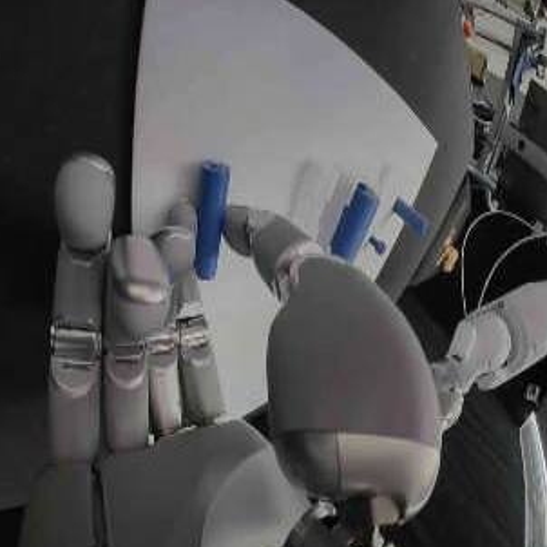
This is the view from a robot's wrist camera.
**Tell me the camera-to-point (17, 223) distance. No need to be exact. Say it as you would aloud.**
Seven centimetres.

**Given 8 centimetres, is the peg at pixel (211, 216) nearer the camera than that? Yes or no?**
No.

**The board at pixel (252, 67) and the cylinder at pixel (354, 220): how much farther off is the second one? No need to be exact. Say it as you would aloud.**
Eight centimetres.

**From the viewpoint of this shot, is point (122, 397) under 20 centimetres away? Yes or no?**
Yes.

